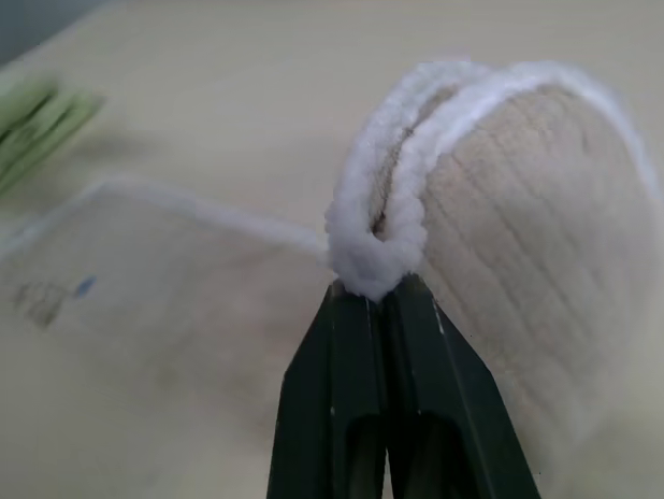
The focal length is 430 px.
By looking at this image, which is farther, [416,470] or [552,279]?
[552,279]

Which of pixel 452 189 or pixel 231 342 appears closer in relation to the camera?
pixel 452 189

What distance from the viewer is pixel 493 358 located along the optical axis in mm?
101

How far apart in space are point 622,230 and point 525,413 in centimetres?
5.9

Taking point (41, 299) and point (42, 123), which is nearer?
point (41, 299)

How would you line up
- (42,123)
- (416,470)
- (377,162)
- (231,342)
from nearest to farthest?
(416,470)
(377,162)
(231,342)
(42,123)

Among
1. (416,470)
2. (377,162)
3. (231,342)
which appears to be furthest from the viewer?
(231,342)

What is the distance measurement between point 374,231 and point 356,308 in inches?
0.76

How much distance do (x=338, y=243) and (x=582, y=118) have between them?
8.2cm

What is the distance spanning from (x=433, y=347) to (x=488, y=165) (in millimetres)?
59

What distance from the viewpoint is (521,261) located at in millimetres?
107

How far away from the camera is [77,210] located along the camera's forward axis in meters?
0.313

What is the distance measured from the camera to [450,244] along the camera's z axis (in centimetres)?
10.1

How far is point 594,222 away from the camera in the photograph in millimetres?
115

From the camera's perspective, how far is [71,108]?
40.6 centimetres

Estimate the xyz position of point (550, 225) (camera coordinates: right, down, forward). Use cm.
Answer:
(5.7, -0.6, 11.1)

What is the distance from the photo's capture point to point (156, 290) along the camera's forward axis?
240 millimetres

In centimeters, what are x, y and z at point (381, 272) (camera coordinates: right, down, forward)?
(0.9, 0.4, 7.5)

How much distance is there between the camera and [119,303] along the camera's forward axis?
0.241 m

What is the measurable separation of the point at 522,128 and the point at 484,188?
0.065ft

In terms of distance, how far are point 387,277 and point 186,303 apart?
180 mm

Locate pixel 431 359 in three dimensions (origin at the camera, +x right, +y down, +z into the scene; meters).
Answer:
(0.015, 0.016, 0.064)

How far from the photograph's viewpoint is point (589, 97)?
112 millimetres
